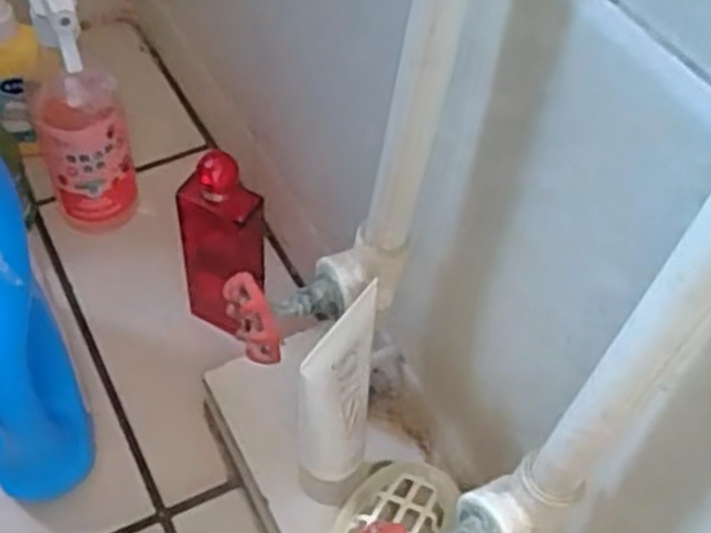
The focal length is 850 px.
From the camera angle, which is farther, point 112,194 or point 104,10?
point 104,10

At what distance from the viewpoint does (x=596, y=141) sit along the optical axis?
1.004 ft

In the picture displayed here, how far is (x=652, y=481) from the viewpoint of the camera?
34.9 centimetres

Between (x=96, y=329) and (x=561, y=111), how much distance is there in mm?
415

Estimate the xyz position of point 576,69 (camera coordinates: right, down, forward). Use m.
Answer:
(0.073, -0.066, 0.303)

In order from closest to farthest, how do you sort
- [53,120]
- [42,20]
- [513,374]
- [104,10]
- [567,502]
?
[567,502] < [513,374] < [42,20] < [53,120] < [104,10]

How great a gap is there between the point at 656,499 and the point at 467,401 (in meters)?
0.15

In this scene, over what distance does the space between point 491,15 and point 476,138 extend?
57 mm

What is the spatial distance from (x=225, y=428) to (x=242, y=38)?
0.29 m

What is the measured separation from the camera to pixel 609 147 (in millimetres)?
301

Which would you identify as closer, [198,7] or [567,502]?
[567,502]

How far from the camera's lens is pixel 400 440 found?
21.51 inches

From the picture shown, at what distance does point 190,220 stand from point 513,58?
0.28 m

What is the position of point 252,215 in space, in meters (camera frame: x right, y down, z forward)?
(-0.066, -0.033, 0.540)

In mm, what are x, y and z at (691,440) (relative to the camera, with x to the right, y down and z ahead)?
(118, 62, 316)

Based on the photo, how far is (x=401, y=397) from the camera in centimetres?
55.8

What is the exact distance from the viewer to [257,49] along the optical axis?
2.059 ft

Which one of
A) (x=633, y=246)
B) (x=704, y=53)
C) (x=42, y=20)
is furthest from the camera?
(x=42, y=20)

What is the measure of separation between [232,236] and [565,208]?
10.47 inches

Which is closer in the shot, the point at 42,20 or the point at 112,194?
the point at 42,20

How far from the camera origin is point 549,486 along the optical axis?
0.35 meters

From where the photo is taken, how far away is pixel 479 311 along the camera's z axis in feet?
1.40

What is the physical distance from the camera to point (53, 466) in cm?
50.3
